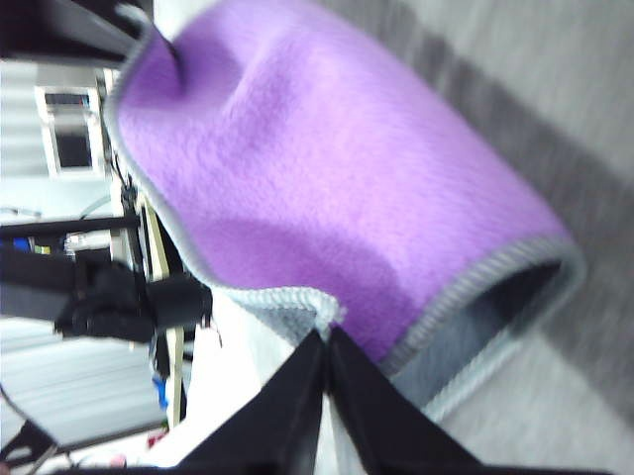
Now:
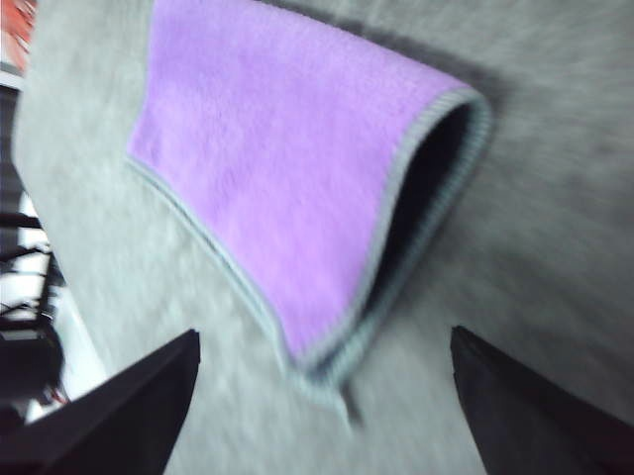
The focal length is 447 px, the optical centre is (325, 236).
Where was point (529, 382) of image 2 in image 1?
on the gripper
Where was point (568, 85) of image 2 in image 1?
out of view
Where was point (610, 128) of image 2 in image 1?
out of view
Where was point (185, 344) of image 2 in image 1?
on the gripper
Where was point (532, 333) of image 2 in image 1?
out of view
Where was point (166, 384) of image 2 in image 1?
on the gripper
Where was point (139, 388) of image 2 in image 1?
on the gripper
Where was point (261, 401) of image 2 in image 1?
hidden
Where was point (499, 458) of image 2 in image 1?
on the gripper
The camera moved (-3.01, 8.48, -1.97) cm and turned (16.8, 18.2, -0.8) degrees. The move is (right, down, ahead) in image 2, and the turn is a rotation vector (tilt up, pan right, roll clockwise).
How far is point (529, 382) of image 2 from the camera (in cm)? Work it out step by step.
Same point in image 1: it moves with the camera, so can't triangulate
Estimated depth ≈ 9.3 cm
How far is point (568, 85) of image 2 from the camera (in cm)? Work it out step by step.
Same point in image 1: out of view, so can't triangulate
Estimated depth ≈ 12.1 cm
